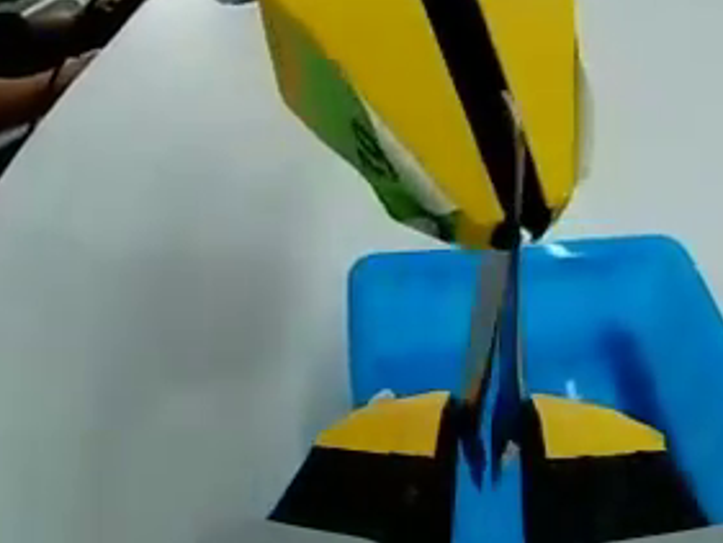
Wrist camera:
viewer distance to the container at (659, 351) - 184 millimetres
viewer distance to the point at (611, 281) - 191 millimetres
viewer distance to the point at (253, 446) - 194 millimetres
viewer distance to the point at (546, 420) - 97 millimetres
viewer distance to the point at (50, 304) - 237 millimetres
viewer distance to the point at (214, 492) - 182 millimetres
